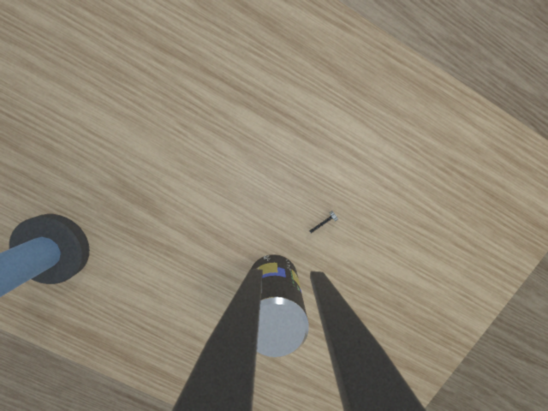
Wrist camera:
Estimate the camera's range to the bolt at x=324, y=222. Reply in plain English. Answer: It's 386mm away.
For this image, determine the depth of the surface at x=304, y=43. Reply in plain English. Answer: It's roughly 351mm from the lens.
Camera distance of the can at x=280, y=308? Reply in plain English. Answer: I'd say 286mm.
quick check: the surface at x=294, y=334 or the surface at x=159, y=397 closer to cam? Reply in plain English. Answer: Pretty sure it's the surface at x=294, y=334.
